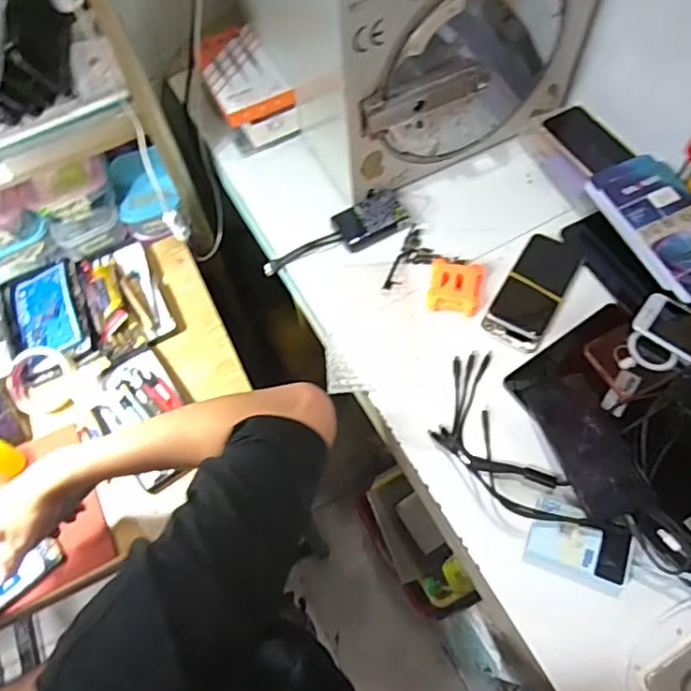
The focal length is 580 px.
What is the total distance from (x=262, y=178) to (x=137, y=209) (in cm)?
25.1

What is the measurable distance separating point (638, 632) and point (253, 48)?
86.7 centimetres

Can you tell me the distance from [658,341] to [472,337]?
0.214 meters

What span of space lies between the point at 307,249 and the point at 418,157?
0.194 metres

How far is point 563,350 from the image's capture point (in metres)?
0.686

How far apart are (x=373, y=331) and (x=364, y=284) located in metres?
0.069

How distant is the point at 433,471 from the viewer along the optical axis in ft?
2.140

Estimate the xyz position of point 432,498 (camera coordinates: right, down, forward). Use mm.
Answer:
(96, 171, 642)

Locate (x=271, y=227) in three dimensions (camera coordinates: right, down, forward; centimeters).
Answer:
(-10.7, -16.8, 82.6)

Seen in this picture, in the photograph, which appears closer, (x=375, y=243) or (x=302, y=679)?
(x=302, y=679)

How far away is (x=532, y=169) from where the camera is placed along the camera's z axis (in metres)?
0.816

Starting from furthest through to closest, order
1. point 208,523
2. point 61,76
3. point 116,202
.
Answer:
1. point 116,202
2. point 61,76
3. point 208,523

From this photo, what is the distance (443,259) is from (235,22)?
1.567ft

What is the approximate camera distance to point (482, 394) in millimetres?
683

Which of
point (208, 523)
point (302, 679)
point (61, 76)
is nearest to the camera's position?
point (208, 523)

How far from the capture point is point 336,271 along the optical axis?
76.8 centimetres

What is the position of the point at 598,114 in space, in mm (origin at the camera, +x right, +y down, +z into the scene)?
(354, -322, 805)

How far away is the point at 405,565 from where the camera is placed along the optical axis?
3.291ft

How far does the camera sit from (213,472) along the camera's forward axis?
508 millimetres

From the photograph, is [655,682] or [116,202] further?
[116,202]

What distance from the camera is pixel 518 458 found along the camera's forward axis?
643mm

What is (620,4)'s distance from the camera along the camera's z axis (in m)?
0.706

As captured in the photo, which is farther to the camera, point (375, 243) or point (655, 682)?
point (375, 243)
